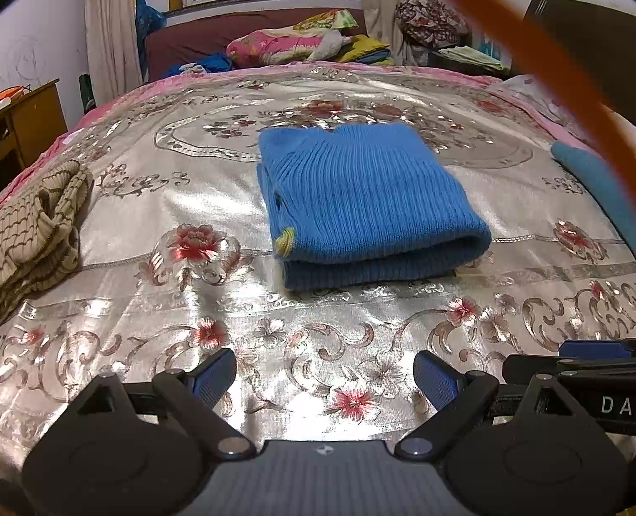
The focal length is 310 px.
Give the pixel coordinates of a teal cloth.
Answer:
(606,188)

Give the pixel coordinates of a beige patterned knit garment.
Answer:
(30, 234)

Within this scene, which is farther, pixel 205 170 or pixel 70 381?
pixel 205 170

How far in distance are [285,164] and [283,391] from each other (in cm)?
18.0

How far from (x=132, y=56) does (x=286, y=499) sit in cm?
254.1

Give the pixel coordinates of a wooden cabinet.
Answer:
(22,121)

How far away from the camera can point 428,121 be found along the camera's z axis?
1.797ft

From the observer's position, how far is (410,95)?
670 mm

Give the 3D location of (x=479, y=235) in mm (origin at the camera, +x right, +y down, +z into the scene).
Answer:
(118, -18, 208)

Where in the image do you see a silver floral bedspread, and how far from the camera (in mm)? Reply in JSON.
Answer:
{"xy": [197, 201], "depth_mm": 297}

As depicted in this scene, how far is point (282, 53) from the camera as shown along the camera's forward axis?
1.470 metres

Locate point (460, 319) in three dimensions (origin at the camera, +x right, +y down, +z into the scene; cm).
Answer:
(10.2, 4.3, 20.4)

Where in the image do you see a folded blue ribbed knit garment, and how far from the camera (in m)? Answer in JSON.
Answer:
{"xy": [364, 201], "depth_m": 0.227}

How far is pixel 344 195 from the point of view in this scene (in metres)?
0.231

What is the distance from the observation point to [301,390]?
0.561ft

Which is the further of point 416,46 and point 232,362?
point 416,46

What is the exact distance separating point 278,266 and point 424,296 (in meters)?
0.113

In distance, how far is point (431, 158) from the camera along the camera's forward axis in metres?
0.268

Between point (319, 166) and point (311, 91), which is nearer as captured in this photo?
point (319, 166)

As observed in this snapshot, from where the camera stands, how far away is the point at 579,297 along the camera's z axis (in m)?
0.217

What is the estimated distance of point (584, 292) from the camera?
0.221 metres
